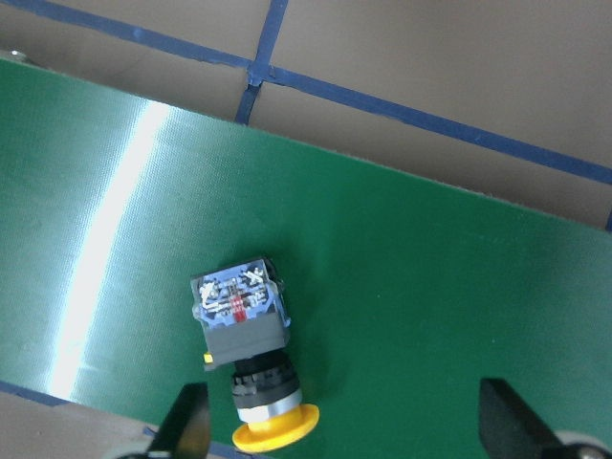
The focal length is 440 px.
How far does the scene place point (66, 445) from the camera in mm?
290

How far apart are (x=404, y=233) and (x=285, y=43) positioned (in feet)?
0.48

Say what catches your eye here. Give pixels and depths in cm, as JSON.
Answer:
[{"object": "yellow button", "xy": [251, 355], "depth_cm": 19.3}, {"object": "green belt", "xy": [430, 287], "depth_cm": 21.3}]

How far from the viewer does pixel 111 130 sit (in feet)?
0.69

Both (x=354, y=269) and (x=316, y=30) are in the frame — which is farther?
(x=316, y=30)

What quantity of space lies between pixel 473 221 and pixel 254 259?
105mm

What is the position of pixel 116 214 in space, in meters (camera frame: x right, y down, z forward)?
(-0.092, -0.008, 0.213)

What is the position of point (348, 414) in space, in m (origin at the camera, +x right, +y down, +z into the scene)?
(0.020, 0.088, 0.213)

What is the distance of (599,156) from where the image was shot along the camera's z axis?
0.910 feet

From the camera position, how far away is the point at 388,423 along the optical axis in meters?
0.21

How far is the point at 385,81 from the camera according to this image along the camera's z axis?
0.905ft

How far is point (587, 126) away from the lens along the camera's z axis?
0.28m

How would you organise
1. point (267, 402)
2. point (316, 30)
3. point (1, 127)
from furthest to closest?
point (316, 30)
point (1, 127)
point (267, 402)

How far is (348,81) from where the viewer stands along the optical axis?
27.6cm

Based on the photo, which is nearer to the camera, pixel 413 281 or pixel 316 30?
pixel 413 281

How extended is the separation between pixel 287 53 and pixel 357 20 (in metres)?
0.05

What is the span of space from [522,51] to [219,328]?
9.60 inches

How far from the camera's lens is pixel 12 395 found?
288mm
